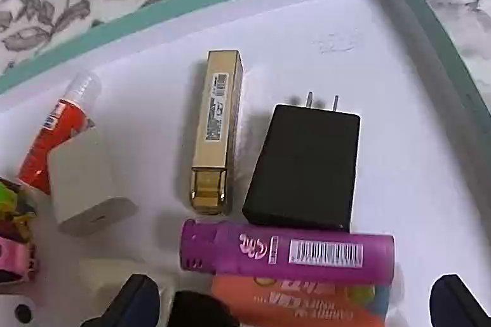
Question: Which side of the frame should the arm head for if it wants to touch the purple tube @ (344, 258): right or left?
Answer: Right.

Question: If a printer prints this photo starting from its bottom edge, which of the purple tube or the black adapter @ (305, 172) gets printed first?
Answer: The purple tube.

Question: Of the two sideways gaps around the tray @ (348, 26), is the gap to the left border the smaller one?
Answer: No.

